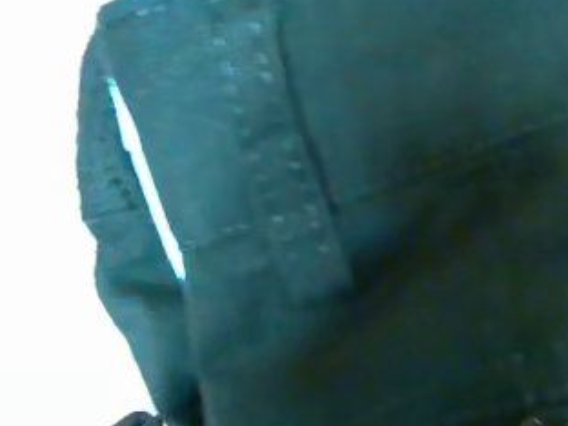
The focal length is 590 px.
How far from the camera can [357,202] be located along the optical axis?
9.9cm

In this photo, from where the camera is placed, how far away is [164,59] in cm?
10.4

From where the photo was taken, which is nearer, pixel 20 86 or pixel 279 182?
pixel 279 182

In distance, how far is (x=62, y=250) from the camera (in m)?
0.131

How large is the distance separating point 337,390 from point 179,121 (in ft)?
0.177

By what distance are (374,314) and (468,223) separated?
22 millimetres

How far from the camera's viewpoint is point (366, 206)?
0.325ft

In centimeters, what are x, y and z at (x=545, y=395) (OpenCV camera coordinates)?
(4.4, 3.1, 9.4)

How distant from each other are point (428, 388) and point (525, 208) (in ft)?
0.114

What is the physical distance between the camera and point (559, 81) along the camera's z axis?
3.71 inches

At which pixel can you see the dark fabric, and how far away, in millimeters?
(527, 141), 96 millimeters

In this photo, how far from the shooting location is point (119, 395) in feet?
0.433

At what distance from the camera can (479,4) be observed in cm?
9.6

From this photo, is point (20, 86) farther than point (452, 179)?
Yes

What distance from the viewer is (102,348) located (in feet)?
0.432

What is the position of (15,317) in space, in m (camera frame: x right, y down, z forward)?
(-0.058, 0.023, 0.133)

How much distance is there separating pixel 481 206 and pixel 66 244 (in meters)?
0.087
